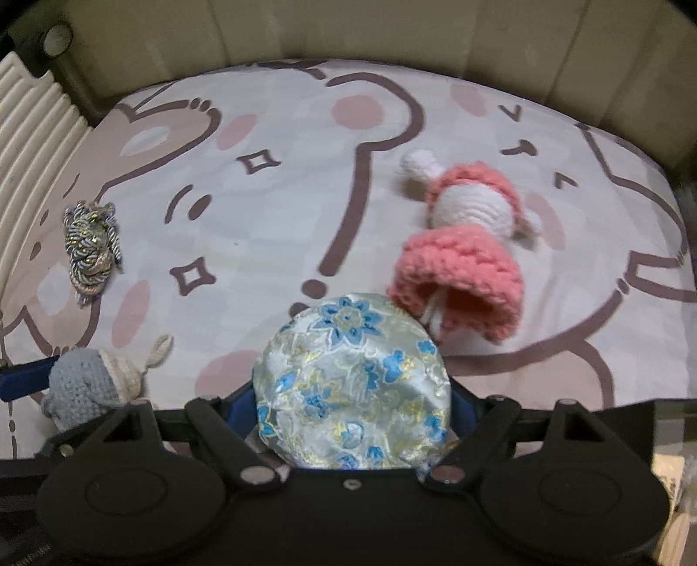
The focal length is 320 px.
What's the range from the camera to the spot at (222, 76) (cm)? Digits only.
24.8
i need the depth for the spot at (199, 273)
(Unit: cm) Digits only.
18.0
Is the spot at (455, 217) in front of the spot at (91, 200), as seen from the camera? Yes or no?
yes
9 cm: is the spot at (579, 242) farther than that from the camera? Yes or no?
yes
Work out how far the spot at (548, 292) is from the camera's viewpoint. (Unit: cm) Digits only.
17.4
How far does the camera sit from the spot at (432, 55) (cm)? Digits only.
22.6
